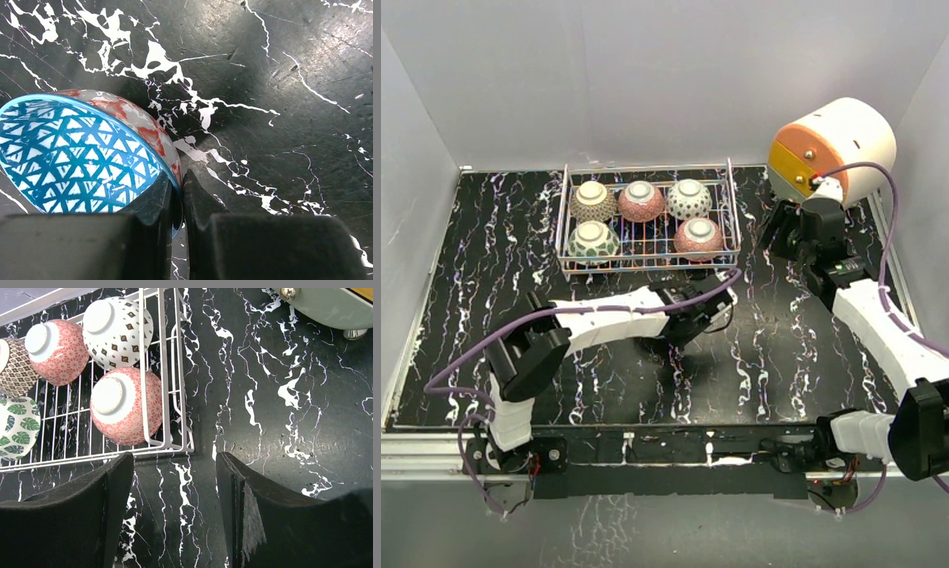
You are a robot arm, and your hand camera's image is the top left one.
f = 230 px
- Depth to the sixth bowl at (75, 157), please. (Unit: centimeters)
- 17.1 cm
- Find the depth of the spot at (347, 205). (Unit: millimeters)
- 163 mm
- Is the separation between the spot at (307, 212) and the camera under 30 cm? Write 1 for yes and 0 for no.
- 1
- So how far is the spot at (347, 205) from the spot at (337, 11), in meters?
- 0.128 m
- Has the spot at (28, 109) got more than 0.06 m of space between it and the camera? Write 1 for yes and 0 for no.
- 1
